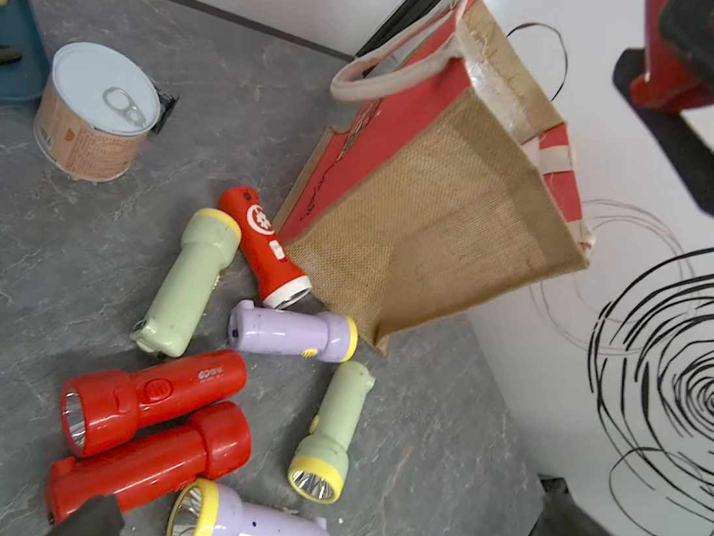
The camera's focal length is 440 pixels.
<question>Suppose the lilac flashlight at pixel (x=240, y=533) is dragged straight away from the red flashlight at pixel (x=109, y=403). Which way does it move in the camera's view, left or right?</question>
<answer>right</answer>
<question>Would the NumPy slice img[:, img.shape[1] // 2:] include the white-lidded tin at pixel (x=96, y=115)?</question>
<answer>no</answer>
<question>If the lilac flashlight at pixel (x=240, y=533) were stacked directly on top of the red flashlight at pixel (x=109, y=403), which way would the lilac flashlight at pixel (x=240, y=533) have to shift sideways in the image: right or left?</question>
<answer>left</answer>
